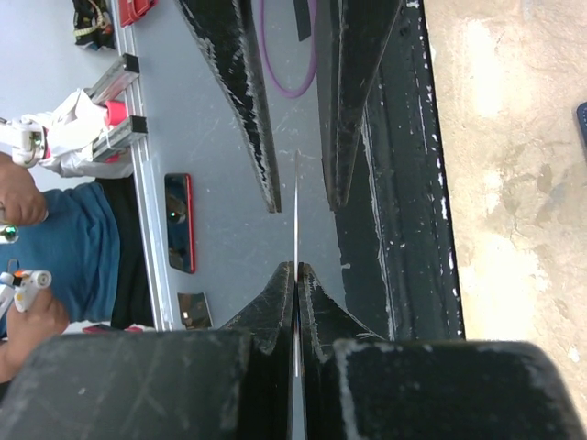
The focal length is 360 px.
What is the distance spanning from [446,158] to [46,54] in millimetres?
2431

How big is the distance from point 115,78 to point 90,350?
75.6cm

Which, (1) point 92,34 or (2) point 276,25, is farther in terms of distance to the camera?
(1) point 92,34

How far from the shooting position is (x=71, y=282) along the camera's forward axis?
0.839m

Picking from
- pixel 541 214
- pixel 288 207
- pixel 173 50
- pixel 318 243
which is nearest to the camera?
pixel 541 214

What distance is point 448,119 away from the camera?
0.926 ft

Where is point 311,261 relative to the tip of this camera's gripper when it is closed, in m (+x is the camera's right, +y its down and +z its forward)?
(0.013, 0.021, 0.243)

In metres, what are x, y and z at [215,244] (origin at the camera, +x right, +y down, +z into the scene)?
(-0.121, 0.027, 0.518)

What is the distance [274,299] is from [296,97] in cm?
32.3

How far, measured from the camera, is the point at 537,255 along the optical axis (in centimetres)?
25.0

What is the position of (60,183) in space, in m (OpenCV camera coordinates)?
(-0.698, -0.122, 1.039)

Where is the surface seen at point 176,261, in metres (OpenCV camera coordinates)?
(-0.205, 0.060, 0.596)

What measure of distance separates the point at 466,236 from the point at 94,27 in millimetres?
2479

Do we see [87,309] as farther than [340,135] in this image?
Yes

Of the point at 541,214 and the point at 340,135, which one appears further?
the point at 541,214

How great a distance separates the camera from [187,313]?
0.591 m

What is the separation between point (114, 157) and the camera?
79.7 centimetres

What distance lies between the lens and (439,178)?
29.0cm

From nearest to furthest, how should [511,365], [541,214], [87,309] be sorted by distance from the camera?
[511,365] → [541,214] → [87,309]

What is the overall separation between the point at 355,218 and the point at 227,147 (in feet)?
0.719

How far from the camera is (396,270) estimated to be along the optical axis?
1.062ft

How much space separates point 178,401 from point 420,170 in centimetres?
29.8

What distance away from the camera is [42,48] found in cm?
195.0

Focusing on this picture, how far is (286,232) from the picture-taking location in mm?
414

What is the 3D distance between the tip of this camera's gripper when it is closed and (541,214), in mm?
194

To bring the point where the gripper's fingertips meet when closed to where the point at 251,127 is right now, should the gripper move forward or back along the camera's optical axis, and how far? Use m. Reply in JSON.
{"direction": "back", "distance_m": 0.047}

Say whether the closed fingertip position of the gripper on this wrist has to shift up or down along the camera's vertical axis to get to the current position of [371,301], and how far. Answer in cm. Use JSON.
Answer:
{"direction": "down", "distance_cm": 5.4}
